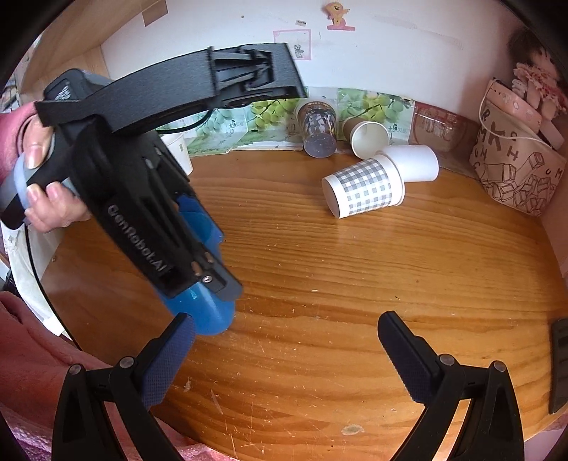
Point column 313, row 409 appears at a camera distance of 0.149 meters.
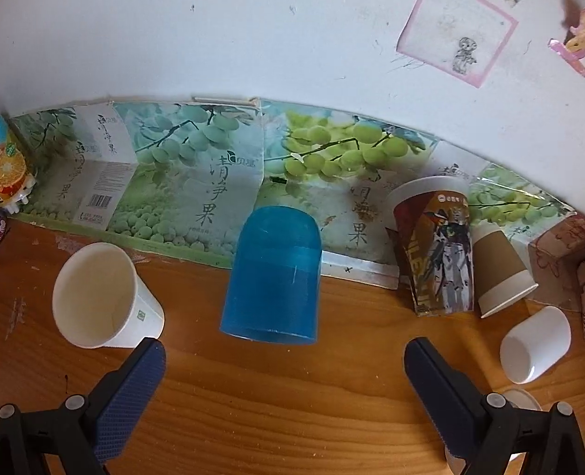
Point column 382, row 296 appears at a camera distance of 0.258 meters.
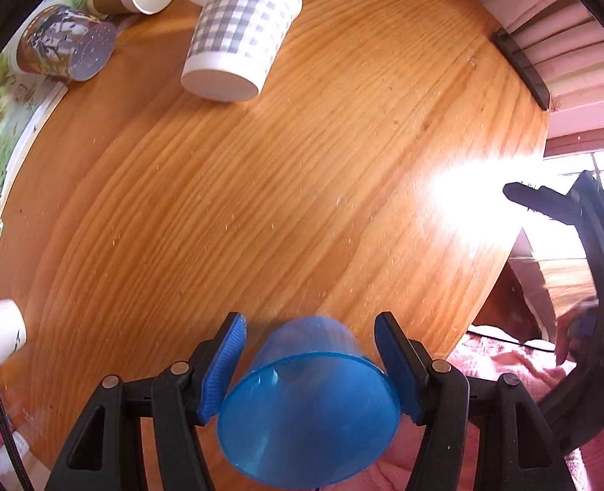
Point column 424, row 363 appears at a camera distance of 0.077 meters.
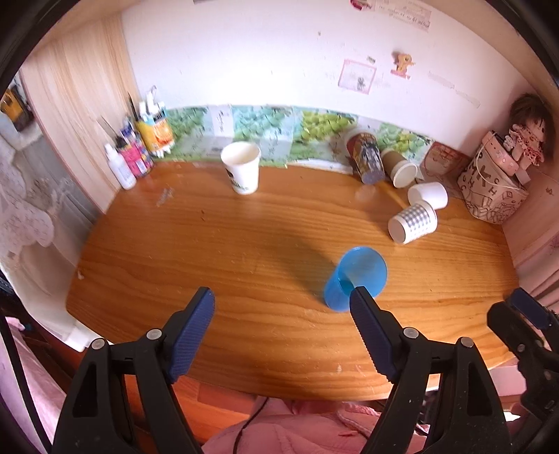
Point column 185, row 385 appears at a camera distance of 0.798 meters.
